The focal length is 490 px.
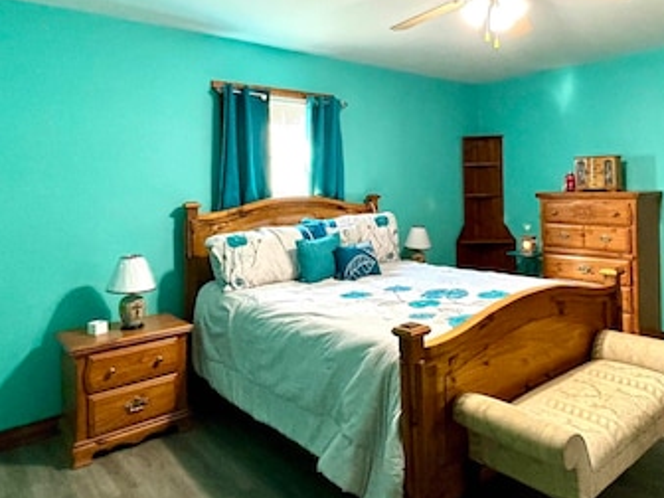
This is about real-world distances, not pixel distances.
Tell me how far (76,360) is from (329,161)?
2144mm

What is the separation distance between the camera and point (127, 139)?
3279 mm

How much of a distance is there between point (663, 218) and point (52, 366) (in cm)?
440

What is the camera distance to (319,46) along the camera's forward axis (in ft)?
12.0

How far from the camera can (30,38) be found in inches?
116

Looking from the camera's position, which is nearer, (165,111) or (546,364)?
(546,364)

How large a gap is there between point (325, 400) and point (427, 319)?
0.56 meters

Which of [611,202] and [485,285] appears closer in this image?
[485,285]

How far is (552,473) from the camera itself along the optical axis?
1.57 m

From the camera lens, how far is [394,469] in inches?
70.2

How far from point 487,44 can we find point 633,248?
1.92 meters

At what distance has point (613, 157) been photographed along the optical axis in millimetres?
3779

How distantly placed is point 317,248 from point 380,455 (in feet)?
5.57

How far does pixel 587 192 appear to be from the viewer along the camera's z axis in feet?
12.2

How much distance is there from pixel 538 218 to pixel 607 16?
226 cm

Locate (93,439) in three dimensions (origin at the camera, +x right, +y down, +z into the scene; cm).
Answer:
(-115, 93, 288)

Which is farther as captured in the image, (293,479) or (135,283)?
(135,283)

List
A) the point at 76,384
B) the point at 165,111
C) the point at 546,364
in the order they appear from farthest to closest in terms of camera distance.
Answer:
the point at 165,111 → the point at 76,384 → the point at 546,364

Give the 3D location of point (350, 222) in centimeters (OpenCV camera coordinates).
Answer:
(18, -23, 375)

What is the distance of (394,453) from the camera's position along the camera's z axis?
178 centimetres

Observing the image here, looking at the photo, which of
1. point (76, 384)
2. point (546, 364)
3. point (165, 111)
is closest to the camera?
point (546, 364)

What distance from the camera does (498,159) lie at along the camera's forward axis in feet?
16.2

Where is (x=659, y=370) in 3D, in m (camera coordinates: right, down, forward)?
(1.49, 0.54, 2.08)
